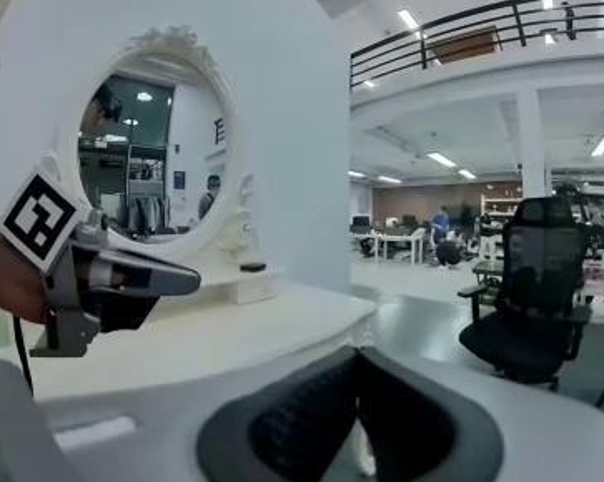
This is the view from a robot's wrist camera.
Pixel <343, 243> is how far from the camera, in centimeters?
131.9 cm from the camera.
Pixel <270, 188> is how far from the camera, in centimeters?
I'd estimate 101.1 cm.
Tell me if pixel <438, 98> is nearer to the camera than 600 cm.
yes
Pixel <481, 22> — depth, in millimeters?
Roughly 1944 mm.
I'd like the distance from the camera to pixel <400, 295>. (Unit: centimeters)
About 317.9 cm from the camera.
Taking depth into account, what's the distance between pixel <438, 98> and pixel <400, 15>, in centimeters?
It's about 197.4 cm.
